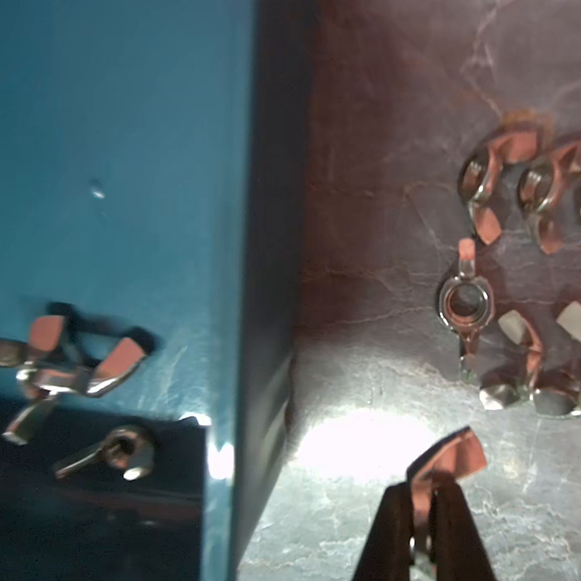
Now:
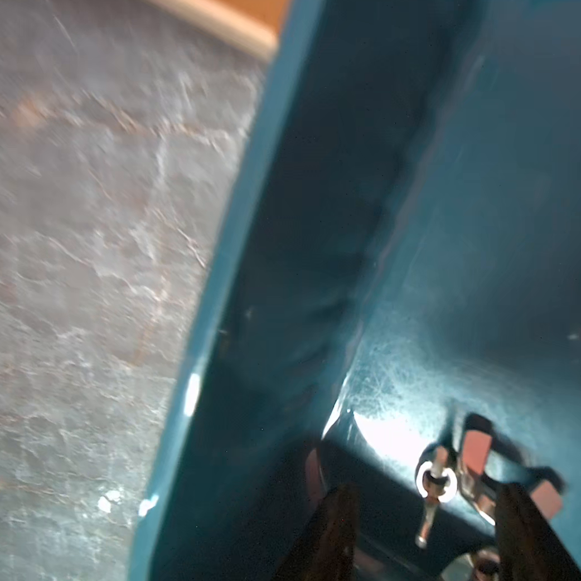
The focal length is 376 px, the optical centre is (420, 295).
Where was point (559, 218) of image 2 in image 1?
[37, 87]
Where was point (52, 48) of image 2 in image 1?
out of view
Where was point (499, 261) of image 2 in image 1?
[8, 147]
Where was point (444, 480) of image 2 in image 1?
[52, 378]
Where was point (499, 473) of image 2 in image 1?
[102, 352]
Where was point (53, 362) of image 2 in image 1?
out of view
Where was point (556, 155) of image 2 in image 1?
[5, 28]
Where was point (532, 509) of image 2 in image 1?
on the gripper
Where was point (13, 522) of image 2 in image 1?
out of view
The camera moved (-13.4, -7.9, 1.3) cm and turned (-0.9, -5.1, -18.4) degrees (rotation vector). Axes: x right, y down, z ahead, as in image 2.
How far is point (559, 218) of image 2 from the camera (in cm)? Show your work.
Same point in image 1: (37, 87)
Lens distortion: small, but non-square pixels can throw off triangulation
Depth ≈ 12.1 cm
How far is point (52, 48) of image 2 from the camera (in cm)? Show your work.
Same point in image 1: out of view, so can't triangulate
Depth ≈ 14.7 cm
